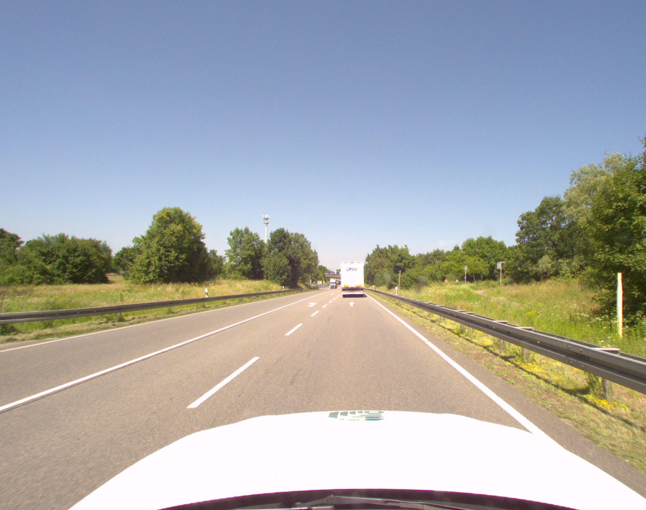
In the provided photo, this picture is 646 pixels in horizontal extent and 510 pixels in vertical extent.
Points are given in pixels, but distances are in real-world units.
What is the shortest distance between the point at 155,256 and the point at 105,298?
2373cm

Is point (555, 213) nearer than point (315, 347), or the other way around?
point (315, 347)

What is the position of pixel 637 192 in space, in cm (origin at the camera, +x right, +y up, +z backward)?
(899, 178, -917)

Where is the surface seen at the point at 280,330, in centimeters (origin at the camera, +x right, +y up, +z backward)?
(-136, -248, -1116)

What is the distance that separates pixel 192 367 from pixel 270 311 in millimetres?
13095

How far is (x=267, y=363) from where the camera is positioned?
21.5ft

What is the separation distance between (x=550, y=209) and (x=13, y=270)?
77.0 meters

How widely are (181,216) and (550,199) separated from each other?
47.8 metres

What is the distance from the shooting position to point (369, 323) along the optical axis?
1250 centimetres

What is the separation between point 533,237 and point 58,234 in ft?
261

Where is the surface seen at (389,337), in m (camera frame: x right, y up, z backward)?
(1.87, -2.27, -9.20)

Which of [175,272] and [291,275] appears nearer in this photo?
[175,272]

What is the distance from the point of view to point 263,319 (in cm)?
1506

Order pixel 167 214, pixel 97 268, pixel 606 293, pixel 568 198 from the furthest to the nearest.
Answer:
pixel 97 268
pixel 167 214
pixel 568 198
pixel 606 293

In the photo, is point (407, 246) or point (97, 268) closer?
point (407, 246)

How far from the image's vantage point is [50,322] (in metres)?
13.1

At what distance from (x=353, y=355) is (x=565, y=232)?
42591 mm

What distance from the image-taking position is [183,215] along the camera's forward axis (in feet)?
160

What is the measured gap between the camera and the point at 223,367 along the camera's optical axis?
20.5 ft

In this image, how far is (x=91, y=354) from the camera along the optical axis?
788cm

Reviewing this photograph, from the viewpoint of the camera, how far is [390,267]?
56164mm

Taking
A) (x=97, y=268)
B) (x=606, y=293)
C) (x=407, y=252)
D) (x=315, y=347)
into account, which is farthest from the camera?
(x=97, y=268)

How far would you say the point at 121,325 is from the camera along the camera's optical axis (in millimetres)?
13555
